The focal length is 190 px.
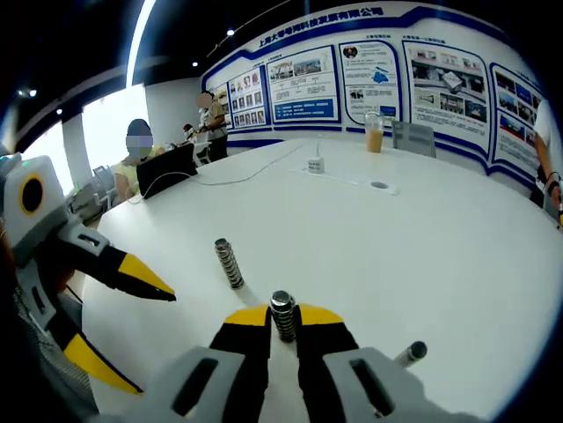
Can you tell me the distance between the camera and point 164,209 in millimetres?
381

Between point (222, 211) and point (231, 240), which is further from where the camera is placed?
point (222, 211)

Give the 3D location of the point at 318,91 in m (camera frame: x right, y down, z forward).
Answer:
(0.424, -1.617, 1.943)

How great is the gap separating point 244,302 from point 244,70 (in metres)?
3.63

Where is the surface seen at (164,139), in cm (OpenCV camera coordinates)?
(-286.3, -185.4, 342.8)

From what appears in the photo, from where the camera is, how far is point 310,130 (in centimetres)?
236.0

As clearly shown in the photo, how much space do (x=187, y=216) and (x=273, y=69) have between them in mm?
2890

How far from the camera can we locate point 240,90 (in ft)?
9.19

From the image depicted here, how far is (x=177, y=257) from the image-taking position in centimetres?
22.7

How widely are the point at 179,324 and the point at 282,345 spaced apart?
0.336 ft

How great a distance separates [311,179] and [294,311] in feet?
1.20

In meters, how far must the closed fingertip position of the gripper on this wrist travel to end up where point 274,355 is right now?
0.05

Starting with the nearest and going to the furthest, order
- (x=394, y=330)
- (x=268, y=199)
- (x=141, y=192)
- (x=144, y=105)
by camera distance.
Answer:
(x=394, y=330), (x=268, y=199), (x=141, y=192), (x=144, y=105)

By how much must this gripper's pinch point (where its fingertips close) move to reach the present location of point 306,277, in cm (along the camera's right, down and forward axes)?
(1.9, 0.0, 6.1)

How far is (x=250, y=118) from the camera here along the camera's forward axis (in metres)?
3.02

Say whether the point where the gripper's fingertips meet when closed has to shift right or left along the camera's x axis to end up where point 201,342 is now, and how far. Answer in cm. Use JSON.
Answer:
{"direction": "left", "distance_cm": 7.8}

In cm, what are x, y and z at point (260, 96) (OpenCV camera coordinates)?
(-39.9, -202.0, 259.4)

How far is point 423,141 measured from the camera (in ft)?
3.84

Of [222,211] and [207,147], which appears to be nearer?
[222,211]

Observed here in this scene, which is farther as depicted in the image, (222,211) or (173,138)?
(173,138)

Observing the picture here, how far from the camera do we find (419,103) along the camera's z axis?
1223mm

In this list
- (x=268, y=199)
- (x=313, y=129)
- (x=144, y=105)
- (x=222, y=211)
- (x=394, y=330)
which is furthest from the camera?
(x=144, y=105)

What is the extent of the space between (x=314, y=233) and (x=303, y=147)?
662mm

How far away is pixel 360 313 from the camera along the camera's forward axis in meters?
0.14

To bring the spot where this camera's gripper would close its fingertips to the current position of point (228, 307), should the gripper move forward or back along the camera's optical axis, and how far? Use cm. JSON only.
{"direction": "forward", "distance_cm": 3.4}

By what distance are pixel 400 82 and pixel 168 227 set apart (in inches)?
86.46

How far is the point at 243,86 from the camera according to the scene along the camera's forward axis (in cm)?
270.7
